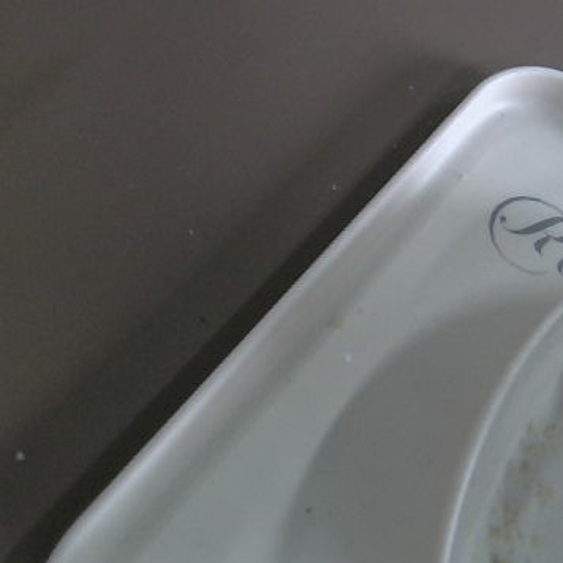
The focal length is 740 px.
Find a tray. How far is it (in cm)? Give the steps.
Position in the image: (296, 494)
Edge pixels: (269, 314), (461, 491)
Apparent span = √((461 - 269)² + (491 - 314)²) = 261 px
True span ≈ 6.3 cm
Depth = focal length × true span / apparent span = 740 × 6.3 / 261 = 17.9 cm
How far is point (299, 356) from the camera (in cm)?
18.7
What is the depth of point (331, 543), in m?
0.177
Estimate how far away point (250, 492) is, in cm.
17.3
